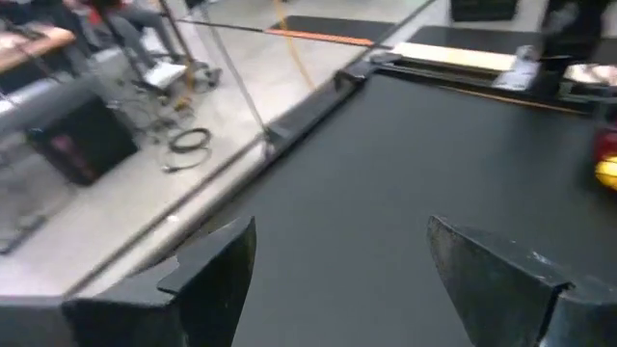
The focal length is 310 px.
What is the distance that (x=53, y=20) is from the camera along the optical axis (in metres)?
2.221

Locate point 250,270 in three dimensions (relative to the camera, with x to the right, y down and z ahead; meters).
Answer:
(-0.020, 0.030, 0.100)

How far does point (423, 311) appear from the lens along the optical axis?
383 millimetres

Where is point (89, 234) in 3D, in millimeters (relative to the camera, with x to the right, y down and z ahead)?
(-1344, 351, 1871)

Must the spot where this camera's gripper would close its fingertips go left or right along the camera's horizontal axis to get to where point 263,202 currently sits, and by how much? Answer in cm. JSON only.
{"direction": "left", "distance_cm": 9.6}

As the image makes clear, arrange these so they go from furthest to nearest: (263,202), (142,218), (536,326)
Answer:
1. (142,218)
2. (263,202)
3. (536,326)

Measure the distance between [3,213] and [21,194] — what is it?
162 mm

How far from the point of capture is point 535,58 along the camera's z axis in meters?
0.582

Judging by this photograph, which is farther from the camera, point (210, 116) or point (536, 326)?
point (210, 116)

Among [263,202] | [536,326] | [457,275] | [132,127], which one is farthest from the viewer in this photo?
[132,127]

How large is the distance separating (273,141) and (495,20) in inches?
85.63

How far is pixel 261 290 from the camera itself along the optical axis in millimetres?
446

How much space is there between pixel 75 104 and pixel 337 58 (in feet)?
6.783

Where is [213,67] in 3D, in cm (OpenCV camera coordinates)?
(-99.0, -110.3, 315.7)

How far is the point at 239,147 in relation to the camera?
217.1 centimetres

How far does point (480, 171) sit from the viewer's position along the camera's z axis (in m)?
0.518

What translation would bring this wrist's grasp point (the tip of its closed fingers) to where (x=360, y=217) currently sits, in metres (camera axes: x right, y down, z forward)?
(0.068, 0.046, 0.391)

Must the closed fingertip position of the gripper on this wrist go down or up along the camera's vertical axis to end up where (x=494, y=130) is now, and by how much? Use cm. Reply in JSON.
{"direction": "up", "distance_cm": 10.5}

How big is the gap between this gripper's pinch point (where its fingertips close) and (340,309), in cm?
33.4

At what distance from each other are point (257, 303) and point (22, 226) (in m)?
2.449

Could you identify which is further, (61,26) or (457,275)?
(61,26)

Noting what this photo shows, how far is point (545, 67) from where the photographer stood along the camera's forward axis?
590 mm

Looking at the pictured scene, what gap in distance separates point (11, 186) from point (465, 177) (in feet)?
9.888

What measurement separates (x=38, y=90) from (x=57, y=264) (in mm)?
1216

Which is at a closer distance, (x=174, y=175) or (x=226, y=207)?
(x=226, y=207)

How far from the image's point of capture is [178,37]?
2.961m

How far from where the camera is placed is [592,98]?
0.569m
